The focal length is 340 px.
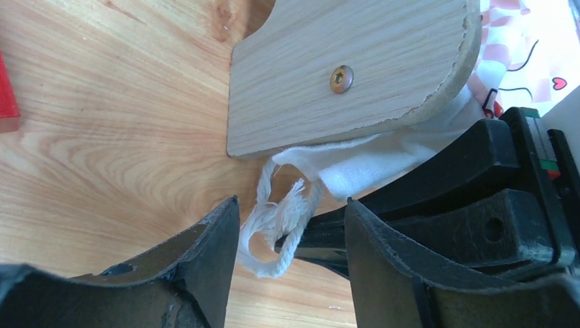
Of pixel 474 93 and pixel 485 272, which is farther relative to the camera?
pixel 474 93

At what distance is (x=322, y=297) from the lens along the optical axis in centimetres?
25.8

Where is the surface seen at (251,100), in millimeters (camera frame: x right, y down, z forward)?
(-23, -37, 200)

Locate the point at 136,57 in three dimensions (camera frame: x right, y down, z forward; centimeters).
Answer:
(-8.4, -5.8, 18.6)

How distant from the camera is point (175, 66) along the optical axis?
199mm

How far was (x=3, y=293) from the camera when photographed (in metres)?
0.032

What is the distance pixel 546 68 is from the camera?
207 mm

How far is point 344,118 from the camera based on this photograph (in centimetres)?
14.2

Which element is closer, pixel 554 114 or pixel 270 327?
pixel 554 114

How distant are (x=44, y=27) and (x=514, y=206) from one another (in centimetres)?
20.9

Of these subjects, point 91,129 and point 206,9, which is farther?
point 206,9

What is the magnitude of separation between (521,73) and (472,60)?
0.328 ft

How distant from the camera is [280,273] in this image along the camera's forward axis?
0.569 feet

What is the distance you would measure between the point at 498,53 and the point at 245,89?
0.135m

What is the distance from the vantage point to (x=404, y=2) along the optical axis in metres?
0.127

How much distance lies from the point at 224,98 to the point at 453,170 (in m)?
0.146

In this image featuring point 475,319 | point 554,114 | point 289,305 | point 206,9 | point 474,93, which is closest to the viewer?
point 475,319

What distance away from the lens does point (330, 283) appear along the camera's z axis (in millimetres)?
265

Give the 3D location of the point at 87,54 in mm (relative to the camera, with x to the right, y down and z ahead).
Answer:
(-101, -55, 170)

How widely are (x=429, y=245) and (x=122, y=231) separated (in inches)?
5.74

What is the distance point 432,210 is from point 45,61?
7.34 inches

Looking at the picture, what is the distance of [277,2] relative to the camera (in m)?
0.193

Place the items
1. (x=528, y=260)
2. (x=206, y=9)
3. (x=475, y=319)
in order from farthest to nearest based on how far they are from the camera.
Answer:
(x=206, y=9)
(x=528, y=260)
(x=475, y=319)
